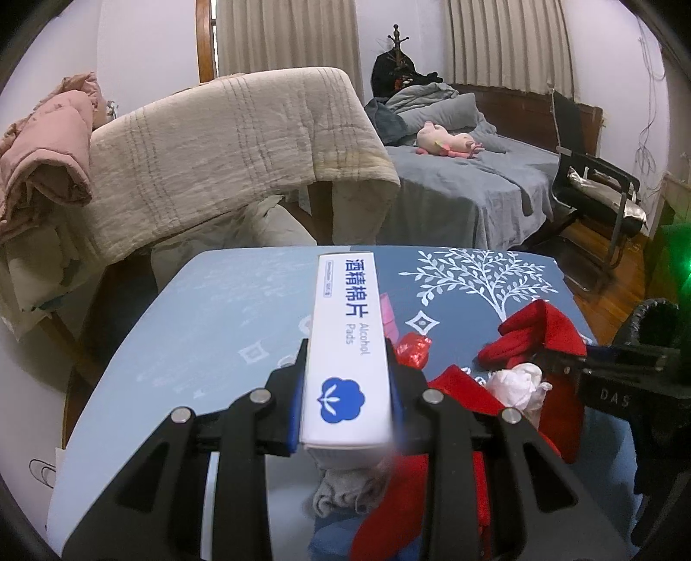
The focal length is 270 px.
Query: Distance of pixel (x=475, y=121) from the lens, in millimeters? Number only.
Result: 1294
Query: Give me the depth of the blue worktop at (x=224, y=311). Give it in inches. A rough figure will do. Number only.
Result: 11
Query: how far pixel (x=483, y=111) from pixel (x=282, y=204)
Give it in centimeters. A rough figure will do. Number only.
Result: 234
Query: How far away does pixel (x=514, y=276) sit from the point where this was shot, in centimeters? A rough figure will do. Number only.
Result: 30
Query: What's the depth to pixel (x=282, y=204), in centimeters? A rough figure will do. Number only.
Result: 195
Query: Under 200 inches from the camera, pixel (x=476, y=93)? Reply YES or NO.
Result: YES.
